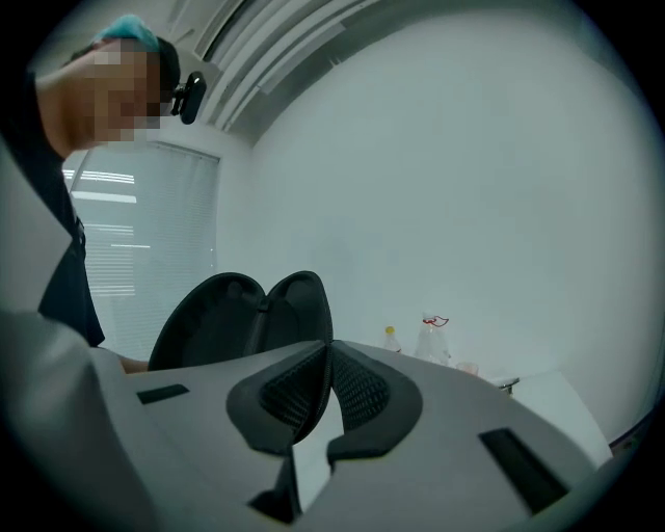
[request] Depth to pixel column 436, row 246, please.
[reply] Its depth is about 43.9 cm.
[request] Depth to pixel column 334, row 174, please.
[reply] Its depth is about 68.1 cm.
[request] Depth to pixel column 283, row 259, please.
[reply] Its depth is about 86.9 cm.
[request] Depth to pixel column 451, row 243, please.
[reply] Its depth is about 41.2 cm.
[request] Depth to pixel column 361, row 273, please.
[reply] Its depth is about 59.6 cm.
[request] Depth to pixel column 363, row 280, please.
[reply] Its depth is about 58.9 cm.
